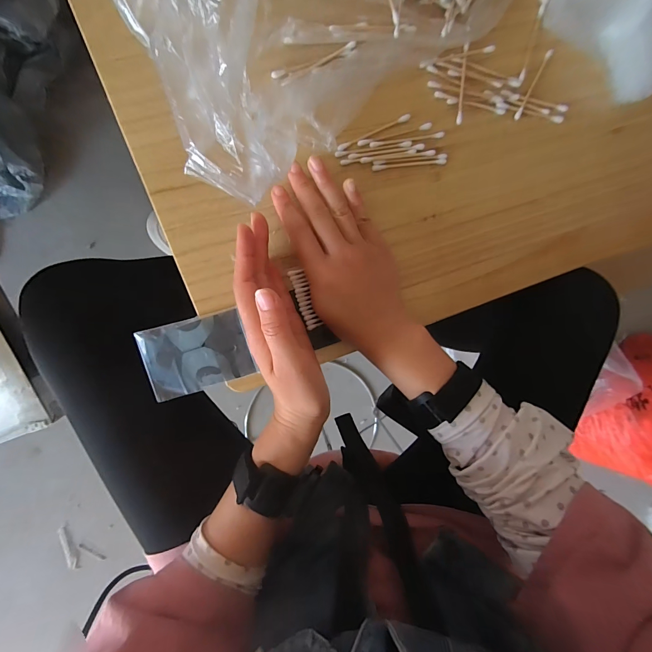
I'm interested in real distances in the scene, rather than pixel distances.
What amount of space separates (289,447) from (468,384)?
0.153m

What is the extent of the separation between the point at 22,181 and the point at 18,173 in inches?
0.65

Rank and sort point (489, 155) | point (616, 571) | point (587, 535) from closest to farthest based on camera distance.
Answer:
1. point (616, 571)
2. point (587, 535)
3. point (489, 155)

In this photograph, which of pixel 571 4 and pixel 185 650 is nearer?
pixel 185 650

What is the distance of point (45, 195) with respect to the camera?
0.694 m

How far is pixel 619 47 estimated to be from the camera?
29.8 centimetres

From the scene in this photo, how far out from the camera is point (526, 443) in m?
0.251

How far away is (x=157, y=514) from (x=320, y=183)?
1.164ft

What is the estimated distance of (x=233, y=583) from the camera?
0.805 feet

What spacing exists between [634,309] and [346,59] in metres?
1.292

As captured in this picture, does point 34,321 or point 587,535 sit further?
point 34,321

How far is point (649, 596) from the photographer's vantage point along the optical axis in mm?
188

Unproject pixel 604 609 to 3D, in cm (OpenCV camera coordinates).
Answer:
(16.3, 16.5, 19.3)

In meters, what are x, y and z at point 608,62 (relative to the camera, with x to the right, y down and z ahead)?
(0.265, -0.247, 0.310)

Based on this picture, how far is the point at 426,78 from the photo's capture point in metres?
0.296

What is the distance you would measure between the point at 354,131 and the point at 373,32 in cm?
7.6

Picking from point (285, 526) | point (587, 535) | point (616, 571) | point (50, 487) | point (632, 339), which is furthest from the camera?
point (632, 339)

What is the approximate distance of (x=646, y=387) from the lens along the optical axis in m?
0.843

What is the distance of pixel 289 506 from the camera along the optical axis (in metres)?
0.269

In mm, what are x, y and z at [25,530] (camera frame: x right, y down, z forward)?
(-745, 506, 818)

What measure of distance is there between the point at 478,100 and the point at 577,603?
15.61 inches

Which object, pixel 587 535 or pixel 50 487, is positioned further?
pixel 50 487

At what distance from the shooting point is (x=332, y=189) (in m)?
0.268
